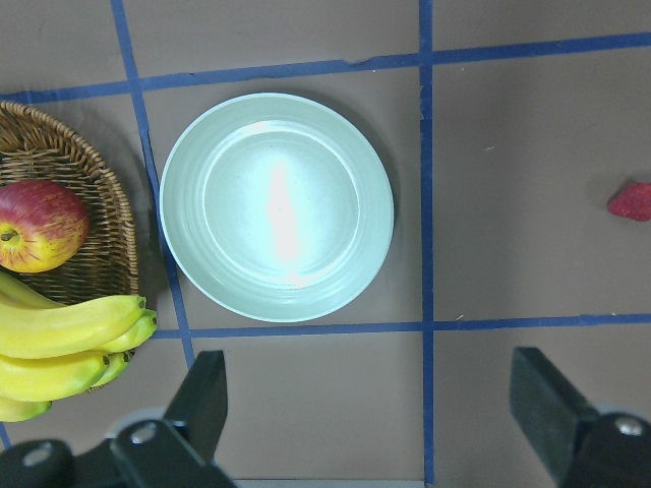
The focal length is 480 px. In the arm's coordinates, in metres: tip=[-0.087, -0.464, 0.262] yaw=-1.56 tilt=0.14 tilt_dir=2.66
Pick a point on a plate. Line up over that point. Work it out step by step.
Plate: pixel (277, 202)
Where the gripper would land: (372, 193)
Offset right in the image ≈ -0.082 m
Offset up in the image ≈ -0.010 m
Image right, in the arm's axes = (cos(yaw), sin(yaw)) = (cos(-1.56), sin(-1.56)) = (0.011, -1.000)
Image up, in the arm's axes = (-sin(yaw), cos(yaw)) = (1.000, 0.011)
Move = offset right · image right + offset up · image up = -0.082 · (0.011, -1.000) + (-0.010) · (1.000, 0.011) = (-0.011, 0.082) m
Target = tip + move = (-0.087, -0.464) + (-0.011, 0.082) = (-0.098, -0.382) m
Distance to move = √((-0.011)² + 0.082²) = 0.083 m
Lined up already (within 0.02 m)? 0.083 ≥ 0.02, so no
